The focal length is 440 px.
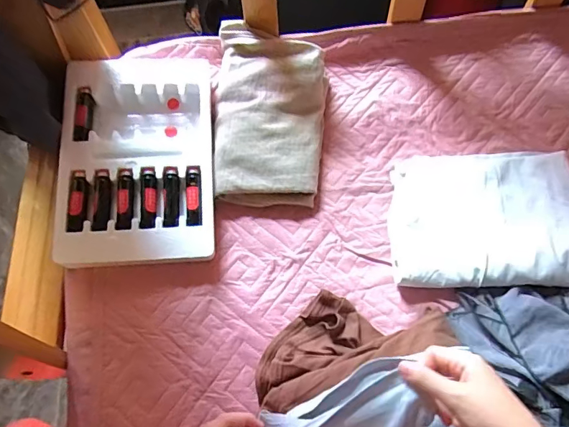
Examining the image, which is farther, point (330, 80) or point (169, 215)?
point (330, 80)

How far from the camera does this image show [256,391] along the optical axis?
53.2 cm

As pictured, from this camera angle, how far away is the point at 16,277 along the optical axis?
1.900 ft

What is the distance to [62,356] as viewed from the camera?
21.47 inches

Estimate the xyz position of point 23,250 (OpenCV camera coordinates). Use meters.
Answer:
(-0.351, 0.050, 0.598)

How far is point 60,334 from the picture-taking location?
0.557 m

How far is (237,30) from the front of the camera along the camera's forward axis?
2.138 ft

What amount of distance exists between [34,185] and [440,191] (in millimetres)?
576

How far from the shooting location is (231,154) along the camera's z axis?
2.004ft

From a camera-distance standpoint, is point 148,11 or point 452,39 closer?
point 452,39

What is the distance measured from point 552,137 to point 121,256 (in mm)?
638

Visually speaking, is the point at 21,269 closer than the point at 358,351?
No

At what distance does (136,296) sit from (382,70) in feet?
1.648

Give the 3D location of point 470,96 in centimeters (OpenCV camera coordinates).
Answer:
(29.0, -18.2, 69.4)

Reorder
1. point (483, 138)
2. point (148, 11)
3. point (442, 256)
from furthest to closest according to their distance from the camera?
point (148, 11) → point (483, 138) → point (442, 256)

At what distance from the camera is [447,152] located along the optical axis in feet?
2.173

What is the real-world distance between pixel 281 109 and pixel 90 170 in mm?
270

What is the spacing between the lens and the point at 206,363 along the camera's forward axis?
54.5cm

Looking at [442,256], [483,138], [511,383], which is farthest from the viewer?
[483,138]

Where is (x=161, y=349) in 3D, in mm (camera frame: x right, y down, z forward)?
(-151, 166, 544)

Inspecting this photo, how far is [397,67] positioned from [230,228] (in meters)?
0.372

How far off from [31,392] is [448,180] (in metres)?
0.889

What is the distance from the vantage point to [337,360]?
519 millimetres
